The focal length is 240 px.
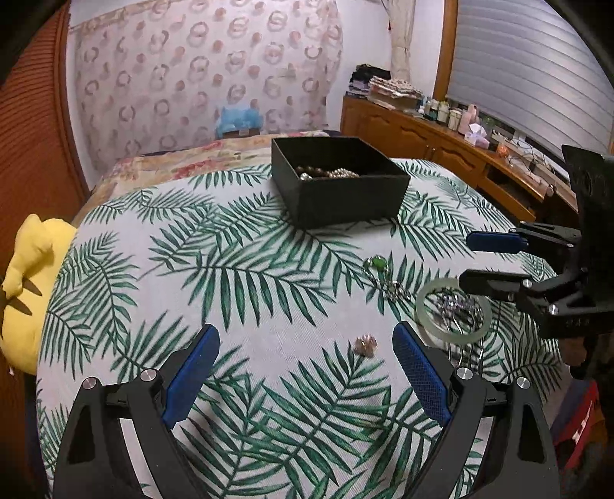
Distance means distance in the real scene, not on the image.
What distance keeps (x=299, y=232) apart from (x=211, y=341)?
0.501 ft

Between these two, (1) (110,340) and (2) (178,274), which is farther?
(2) (178,274)

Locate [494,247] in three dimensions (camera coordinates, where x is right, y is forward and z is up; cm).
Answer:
(16.6, 16.0, 1.3)

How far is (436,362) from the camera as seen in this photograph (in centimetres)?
7.7

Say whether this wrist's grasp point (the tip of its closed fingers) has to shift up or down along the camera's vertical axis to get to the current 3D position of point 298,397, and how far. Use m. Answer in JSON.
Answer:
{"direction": "down", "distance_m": 0.049}

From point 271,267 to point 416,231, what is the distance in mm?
172

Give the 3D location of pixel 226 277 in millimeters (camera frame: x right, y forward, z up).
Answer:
(-67, 188, -14)

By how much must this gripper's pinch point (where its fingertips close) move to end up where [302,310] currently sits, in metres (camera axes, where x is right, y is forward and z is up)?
(-0.003, 0.043, -0.002)

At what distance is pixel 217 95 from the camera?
4.877ft

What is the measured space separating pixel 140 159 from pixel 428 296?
4.847 feet

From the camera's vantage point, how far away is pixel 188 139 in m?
1.639

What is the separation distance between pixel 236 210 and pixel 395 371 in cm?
22.4

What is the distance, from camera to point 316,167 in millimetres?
316

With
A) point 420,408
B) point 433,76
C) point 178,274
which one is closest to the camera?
point 420,408

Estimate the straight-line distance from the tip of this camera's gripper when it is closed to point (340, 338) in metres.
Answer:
0.043

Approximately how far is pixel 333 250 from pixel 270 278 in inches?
2.57

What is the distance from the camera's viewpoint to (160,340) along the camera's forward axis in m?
0.142

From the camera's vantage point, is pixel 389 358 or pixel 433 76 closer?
pixel 389 358

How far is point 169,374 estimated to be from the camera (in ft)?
0.228

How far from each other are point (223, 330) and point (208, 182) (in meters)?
0.227

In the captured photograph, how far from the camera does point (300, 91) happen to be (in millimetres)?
1678

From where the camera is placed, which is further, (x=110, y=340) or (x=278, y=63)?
(x=278, y=63)

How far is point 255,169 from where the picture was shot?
0.329 metres

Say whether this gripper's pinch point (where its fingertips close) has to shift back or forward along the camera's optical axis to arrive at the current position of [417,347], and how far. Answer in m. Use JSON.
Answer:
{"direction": "back", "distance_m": 0.042}

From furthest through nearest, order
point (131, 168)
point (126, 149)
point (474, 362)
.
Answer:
point (126, 149) → point (131, 168) → point (474, 362)

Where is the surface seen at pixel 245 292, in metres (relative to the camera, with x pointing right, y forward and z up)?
(-0.048, 0.180, -0.024)

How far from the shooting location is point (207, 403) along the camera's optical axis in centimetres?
11.8
